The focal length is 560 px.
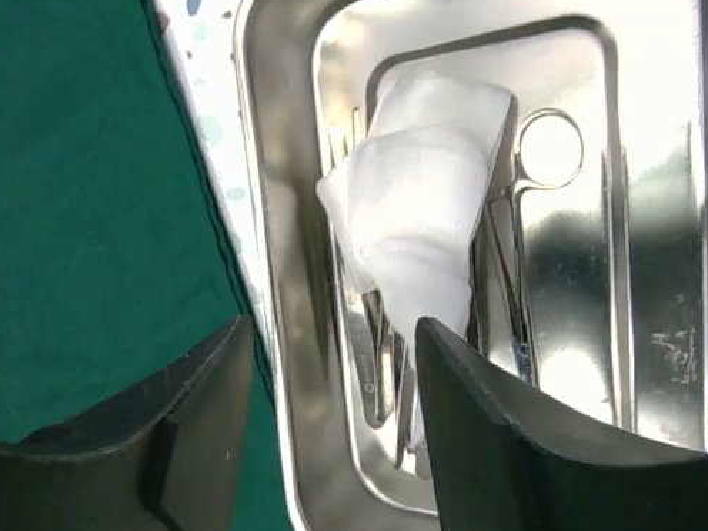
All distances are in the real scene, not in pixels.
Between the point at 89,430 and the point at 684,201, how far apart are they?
18.7 centimetres

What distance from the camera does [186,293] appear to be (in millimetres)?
297

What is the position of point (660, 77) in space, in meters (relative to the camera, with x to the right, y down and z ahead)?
(0.099, -0.061, 0.183)

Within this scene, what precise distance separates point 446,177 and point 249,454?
186mm

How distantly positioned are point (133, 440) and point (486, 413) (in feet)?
0.164

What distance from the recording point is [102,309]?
0.333 metres

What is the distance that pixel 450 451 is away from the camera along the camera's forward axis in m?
0.106

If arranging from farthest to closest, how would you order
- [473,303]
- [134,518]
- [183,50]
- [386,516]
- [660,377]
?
[183,50], [386,516], [473,303], [660,377], [134,518]

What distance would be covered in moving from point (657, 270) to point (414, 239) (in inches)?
3.26

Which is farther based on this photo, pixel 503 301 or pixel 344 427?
pixel 344 427

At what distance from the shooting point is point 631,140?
190mm

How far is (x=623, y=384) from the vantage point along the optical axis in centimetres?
20.4

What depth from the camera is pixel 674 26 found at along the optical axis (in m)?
0.179

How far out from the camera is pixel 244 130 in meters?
0.211

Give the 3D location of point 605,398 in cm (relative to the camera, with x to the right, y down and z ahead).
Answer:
(9.2, 4.9, 20.7)

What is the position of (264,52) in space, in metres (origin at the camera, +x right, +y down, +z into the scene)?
(-0.035, -0.083, 0.216)

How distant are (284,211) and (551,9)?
0.399ft

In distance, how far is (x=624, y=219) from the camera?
7.66 inches

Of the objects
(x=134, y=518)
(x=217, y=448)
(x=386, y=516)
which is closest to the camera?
(x=134, y=518)

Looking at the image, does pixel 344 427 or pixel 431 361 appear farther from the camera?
pixel 344 427

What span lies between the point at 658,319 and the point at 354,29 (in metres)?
0.160

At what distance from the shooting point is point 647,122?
0.613 ft
